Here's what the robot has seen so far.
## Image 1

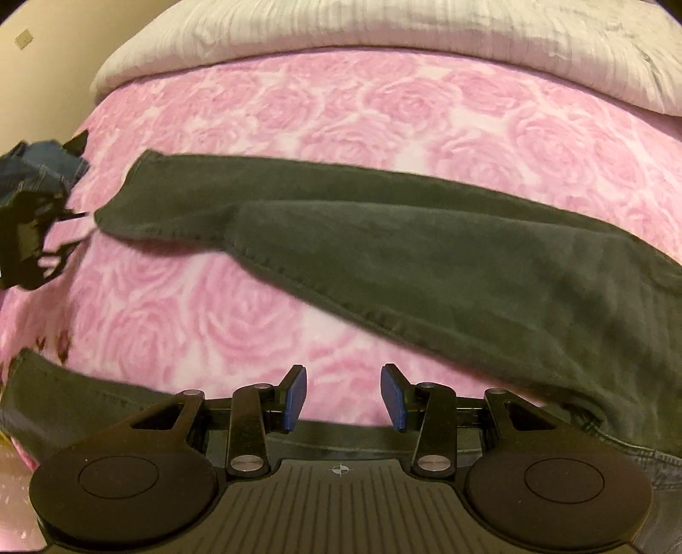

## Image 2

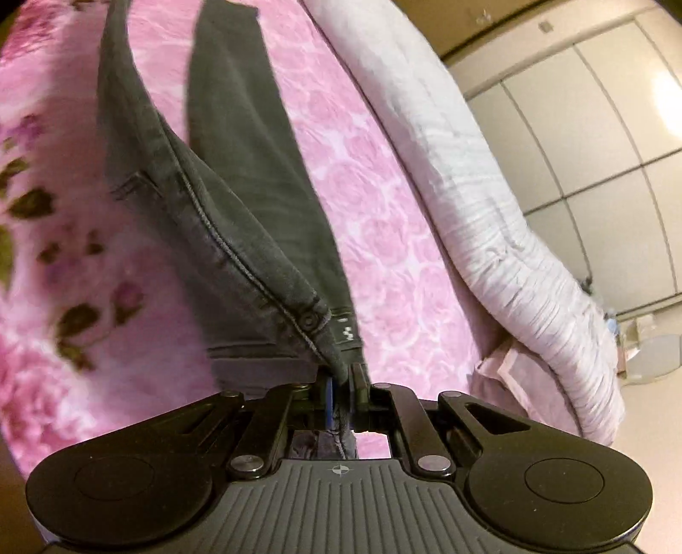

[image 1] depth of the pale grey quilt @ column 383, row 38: 383 mm
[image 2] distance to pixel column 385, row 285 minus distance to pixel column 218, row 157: 126 mm
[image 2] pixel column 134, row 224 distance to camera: 286 mm
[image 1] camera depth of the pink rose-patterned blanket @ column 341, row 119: 340 mm
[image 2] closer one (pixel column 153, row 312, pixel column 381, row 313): pixel column 153, row 312
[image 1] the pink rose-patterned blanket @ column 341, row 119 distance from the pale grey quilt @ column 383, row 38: 223 mm
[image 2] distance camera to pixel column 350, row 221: 495 mm
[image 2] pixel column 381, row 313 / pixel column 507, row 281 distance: 319 mm
